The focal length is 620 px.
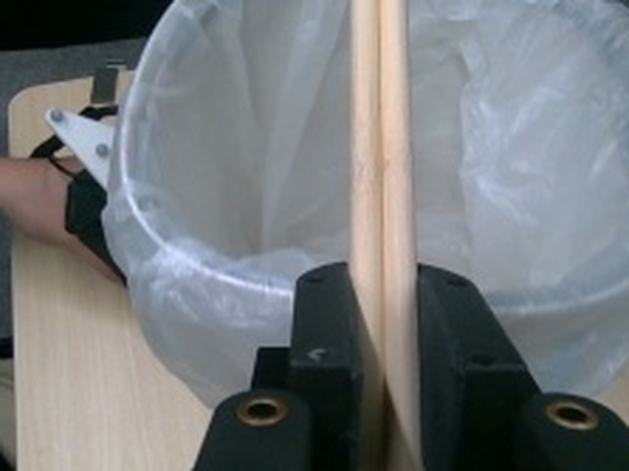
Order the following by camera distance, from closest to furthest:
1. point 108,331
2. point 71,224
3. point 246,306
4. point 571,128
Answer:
1. point 246,306
2. point 571,128
3. point 71,224
4. point 108,331

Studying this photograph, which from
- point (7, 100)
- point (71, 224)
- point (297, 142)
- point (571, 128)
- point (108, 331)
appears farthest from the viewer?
point (7, 100)

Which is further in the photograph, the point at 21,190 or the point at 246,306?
the point at 21,190

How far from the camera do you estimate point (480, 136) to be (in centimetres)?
30.8

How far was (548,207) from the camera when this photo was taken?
266 millimetres

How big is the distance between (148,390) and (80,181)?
14.7 cm

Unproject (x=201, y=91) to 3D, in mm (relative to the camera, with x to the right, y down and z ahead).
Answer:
(-51, -65, 280)

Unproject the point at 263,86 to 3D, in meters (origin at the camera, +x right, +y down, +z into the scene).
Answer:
(-0.026, -0.076, 0.317)

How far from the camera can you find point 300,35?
301mm

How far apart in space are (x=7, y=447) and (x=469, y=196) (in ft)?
1.31

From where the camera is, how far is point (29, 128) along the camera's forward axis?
54.0cm

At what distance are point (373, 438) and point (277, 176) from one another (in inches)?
10.99

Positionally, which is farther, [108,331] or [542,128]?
[108,331]

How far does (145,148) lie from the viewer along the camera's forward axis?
22.8cm

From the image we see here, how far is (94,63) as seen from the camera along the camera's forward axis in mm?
1501

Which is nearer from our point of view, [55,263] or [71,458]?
[71,458]

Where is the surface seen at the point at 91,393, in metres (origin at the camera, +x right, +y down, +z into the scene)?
(-0.152, 0.108, 0.414)

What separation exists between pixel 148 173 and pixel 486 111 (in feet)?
0.57

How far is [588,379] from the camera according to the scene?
0.23 m

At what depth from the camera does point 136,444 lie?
396 mm

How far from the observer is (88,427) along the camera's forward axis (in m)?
0.40

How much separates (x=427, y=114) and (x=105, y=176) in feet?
0.59
